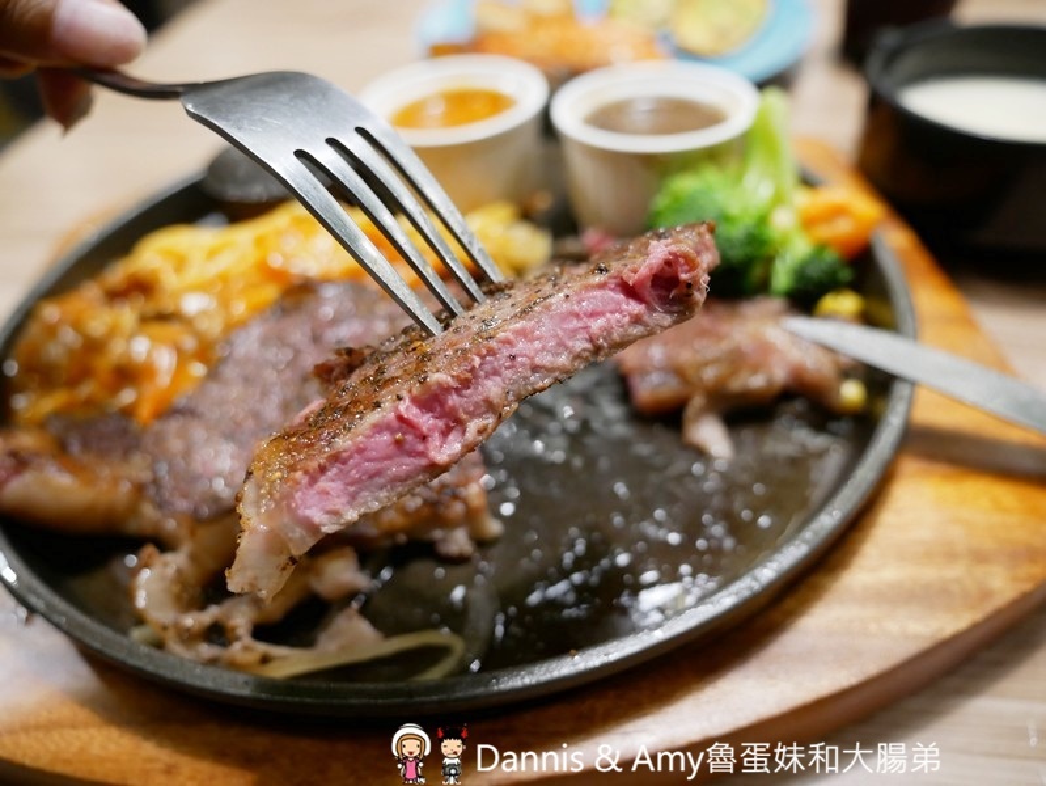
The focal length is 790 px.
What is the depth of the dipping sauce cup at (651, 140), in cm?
26.7
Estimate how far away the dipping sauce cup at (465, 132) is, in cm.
28.3
